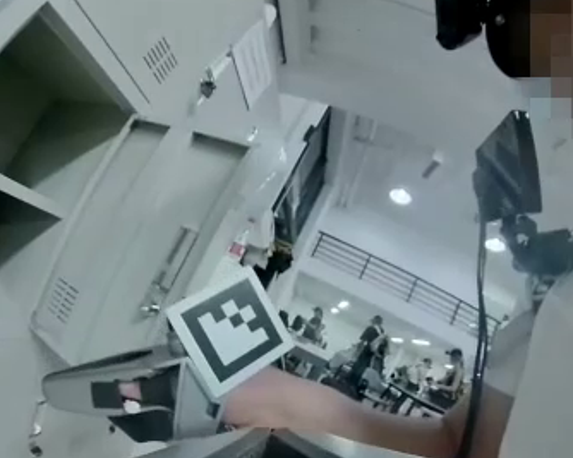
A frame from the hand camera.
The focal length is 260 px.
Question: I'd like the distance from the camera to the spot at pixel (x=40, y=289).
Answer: 12.8 inches.

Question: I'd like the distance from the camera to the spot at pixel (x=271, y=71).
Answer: 31.9 inches.

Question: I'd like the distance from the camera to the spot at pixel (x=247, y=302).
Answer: 6.4 inches.

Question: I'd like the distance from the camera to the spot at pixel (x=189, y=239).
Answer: 13.6 inches.

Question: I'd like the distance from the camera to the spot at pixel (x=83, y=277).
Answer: 13.1 inches.

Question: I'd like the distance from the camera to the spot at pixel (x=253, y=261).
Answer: 67.4 inches.

